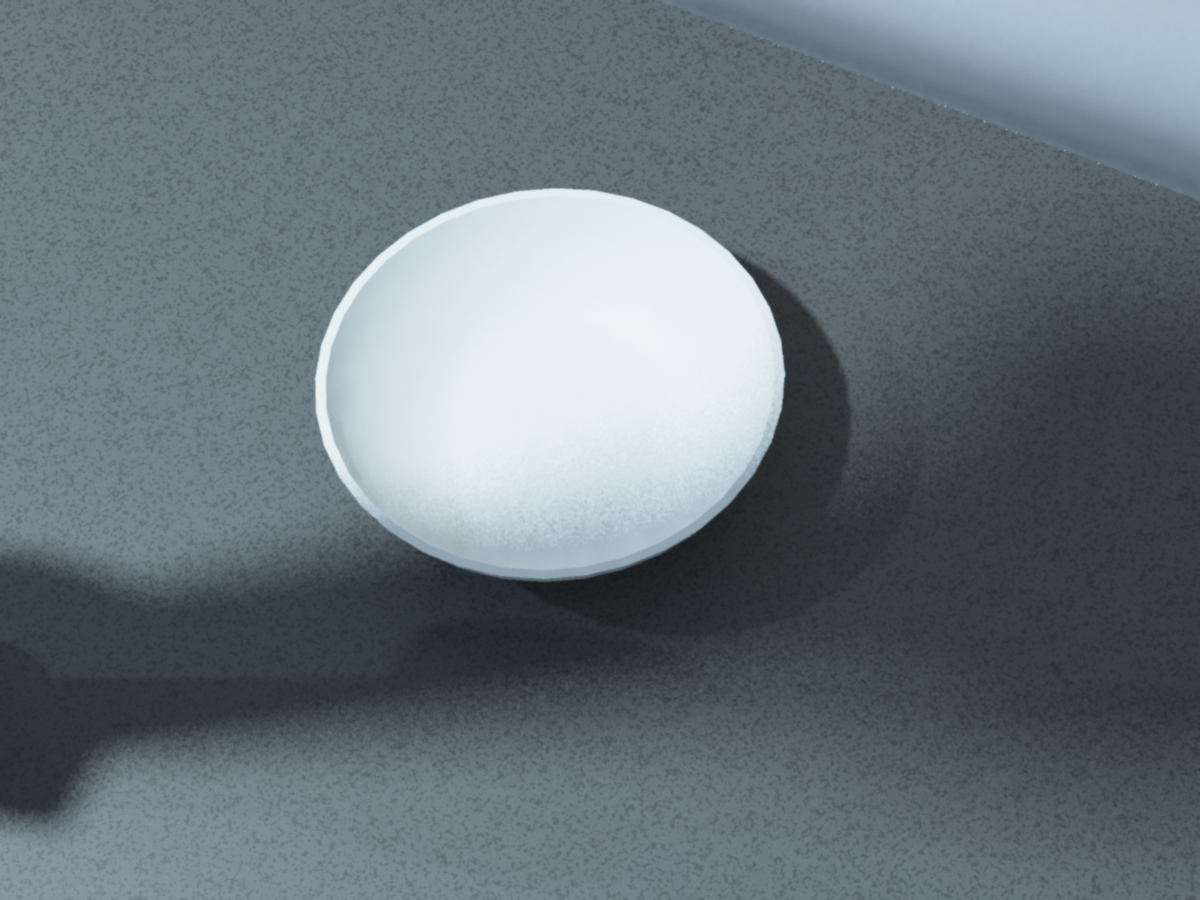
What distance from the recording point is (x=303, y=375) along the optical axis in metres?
1.065

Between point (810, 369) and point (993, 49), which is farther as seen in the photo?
point (810, 369)

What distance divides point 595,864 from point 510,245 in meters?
0.212

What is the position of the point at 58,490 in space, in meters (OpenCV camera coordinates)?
(-0.172, 0.013, 1.045)

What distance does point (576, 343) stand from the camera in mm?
1062

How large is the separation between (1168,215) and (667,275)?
170mm

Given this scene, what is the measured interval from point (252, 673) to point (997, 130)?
1.030ft

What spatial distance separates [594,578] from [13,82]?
0.286 meters

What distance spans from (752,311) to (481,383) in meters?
0.092

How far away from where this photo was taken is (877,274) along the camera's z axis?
3.531ft

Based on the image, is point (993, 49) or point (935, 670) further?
point (935, 670)

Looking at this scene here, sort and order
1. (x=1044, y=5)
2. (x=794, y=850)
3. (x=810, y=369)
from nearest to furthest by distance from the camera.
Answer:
(x=1044, y=5)
(x=794, y=850)
(x=810, y=369)

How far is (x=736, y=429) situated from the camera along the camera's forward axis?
1.024m

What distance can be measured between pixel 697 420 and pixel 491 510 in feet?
0.234

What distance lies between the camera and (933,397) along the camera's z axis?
104.9 centimetres

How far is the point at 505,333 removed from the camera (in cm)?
106.4

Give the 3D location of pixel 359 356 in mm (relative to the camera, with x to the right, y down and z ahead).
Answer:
(-76, -30, 1038)

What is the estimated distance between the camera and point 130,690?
100.4 centimetres

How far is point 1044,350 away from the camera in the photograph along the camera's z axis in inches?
41.62

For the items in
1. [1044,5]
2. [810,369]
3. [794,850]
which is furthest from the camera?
[810,369]

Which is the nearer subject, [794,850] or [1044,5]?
[1044,5]

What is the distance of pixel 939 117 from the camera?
111.0 cm

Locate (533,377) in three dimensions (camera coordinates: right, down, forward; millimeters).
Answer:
(-21, -23, 1055)
